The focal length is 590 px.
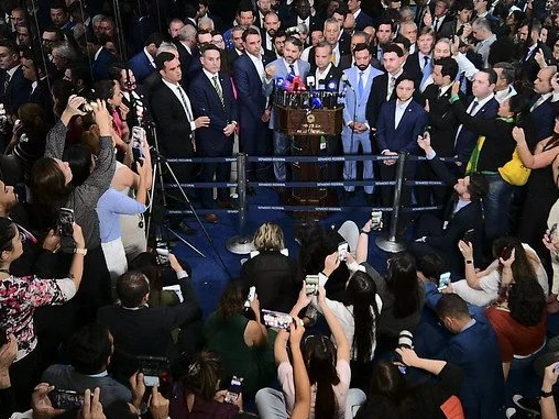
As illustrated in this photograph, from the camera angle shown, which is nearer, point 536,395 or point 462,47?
point 536,395

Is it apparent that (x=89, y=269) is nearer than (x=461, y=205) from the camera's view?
Yes

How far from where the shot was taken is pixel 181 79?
615 cm

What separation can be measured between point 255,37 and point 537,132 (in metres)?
2.97

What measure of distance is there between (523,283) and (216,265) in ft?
9.31

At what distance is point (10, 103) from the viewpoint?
5.12 meters

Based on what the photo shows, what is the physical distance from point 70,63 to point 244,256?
2586 mm

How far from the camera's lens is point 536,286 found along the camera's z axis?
334cm

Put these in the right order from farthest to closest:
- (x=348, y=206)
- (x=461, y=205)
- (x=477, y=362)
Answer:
1. (x=348, y=206)
2. (x=461, y=205)
3. (x=477, y=362)

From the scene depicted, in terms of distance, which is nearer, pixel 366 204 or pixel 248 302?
pixel 248 302

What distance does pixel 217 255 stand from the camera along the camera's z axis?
5.52 meters

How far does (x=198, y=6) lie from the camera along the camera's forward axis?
8.83m

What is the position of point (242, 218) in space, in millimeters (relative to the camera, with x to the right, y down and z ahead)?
(-334, 82, 5471)

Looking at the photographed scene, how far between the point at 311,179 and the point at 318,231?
2.33 m

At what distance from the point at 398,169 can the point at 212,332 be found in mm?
2560

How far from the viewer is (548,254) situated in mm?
4840

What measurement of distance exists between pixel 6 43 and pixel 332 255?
353 cm

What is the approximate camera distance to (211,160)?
16.9ft

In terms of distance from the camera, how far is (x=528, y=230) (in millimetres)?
4810

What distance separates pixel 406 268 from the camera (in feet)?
10.8

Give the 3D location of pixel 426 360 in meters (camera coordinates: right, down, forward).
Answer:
(0.76, 0.78, 3.00)

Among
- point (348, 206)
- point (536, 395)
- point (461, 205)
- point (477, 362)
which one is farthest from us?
point (348, 206)

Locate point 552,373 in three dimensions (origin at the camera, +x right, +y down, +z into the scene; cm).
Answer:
(142, 85, 297)
